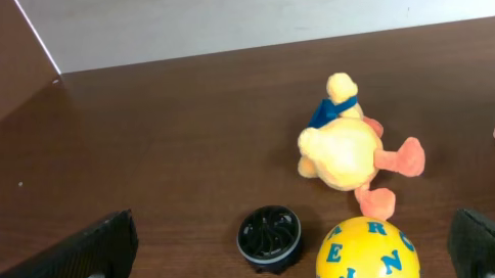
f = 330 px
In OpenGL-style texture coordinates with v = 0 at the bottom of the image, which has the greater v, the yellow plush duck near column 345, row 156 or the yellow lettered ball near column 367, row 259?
the yellow plush duck

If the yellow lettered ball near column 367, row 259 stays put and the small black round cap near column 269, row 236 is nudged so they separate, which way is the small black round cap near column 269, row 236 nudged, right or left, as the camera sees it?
left

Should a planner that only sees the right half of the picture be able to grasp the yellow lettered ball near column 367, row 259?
yes

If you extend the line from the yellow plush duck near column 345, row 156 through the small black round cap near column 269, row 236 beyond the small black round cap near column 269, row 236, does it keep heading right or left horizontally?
left

